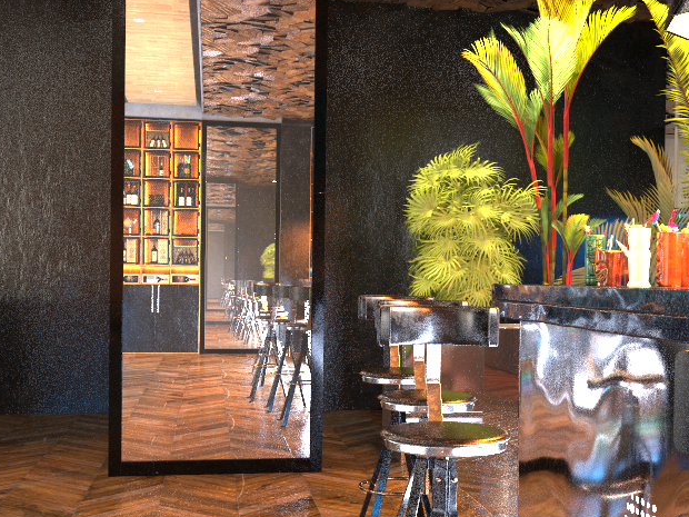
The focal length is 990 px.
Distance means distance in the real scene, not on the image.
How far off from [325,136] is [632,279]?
2.96 metres

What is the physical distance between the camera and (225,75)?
19.5ft

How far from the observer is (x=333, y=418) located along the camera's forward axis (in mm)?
8265

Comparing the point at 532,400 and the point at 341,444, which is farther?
the point at 341,444

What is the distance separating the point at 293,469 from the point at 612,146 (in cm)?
487

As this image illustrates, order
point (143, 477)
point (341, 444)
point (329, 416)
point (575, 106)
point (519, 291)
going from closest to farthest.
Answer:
point (519, 291) < point (143, 477) < point (341, 444) < point (329, 416) < point (575, 106)

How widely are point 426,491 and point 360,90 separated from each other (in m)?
6.10

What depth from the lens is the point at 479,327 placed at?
2.61m

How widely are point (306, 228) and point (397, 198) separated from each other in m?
2.97

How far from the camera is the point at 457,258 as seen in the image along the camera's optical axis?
6.11 m

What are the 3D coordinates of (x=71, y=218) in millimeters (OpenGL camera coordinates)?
(-2300, 334, -8493)

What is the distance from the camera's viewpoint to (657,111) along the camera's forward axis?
922 centimetres

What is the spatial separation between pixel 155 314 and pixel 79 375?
2.92 meters

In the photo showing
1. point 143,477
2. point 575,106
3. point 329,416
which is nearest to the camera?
point 143,477

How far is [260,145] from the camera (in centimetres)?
598

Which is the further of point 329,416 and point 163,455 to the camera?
point 329,416

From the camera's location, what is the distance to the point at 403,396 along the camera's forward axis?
122 inches

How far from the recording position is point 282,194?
19.6ft

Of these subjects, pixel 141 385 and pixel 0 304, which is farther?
pixel 0 304

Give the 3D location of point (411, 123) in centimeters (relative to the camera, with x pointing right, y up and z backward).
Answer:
(61, 121, -891)

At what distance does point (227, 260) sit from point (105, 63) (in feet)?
11.1

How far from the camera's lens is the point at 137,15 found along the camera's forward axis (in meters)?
5.89

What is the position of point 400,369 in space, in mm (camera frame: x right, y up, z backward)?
(228, -451, -3980)
